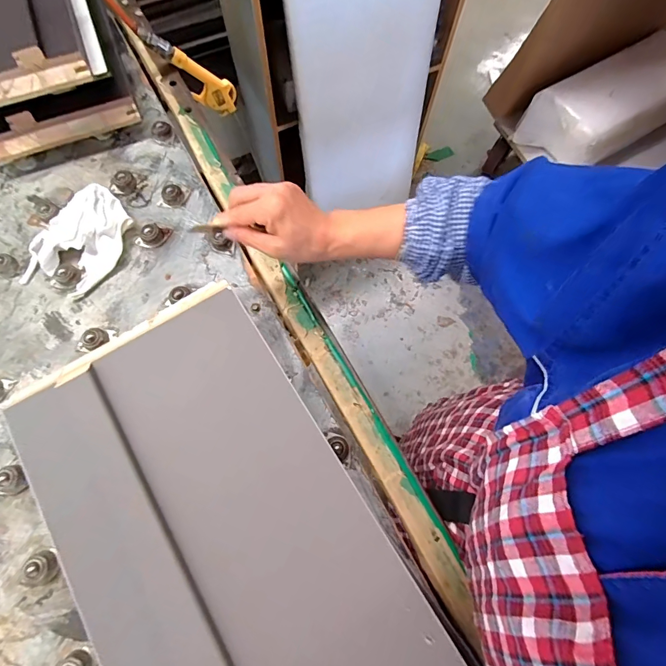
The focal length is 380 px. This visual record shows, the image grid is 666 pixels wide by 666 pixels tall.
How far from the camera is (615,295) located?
223 millimetres

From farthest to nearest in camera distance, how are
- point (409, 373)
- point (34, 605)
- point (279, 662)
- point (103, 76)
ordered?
1. point (409, 373)
2. point (103, 76)
3. point (34, 605)
4. point (279, 662)

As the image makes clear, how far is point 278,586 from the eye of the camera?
0.33 m

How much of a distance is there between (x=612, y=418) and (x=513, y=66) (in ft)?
5.12

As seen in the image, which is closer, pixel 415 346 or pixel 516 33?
pixel 415 346

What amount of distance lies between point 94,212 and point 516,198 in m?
0.48

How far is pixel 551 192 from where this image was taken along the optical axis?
30.1 centimetres

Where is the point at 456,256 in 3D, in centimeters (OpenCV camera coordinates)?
(12.1, -7.5, 37.7)

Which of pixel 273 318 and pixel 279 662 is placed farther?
pixel 273 318

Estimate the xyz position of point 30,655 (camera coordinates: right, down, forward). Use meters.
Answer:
(-0.289, 0.308, 0.365)

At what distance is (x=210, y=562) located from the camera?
0.32 meters

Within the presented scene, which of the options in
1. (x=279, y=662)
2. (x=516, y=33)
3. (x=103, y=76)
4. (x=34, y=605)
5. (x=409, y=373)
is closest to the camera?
(x=279, y=662)

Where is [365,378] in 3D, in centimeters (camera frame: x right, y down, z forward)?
(11.3, 15.8, 132.7)

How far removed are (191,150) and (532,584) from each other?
61.6 cm

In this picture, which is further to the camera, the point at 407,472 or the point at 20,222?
the point at 20,222

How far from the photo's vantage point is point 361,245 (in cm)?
38.6

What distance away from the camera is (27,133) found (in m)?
0.50

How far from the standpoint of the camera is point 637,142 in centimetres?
133.3

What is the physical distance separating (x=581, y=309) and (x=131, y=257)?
49.7 cm

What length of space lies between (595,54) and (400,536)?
5.816 ft

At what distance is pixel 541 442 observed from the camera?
243 mm

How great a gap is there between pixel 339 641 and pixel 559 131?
151.1 centimetres

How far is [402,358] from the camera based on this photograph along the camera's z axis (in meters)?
1.37
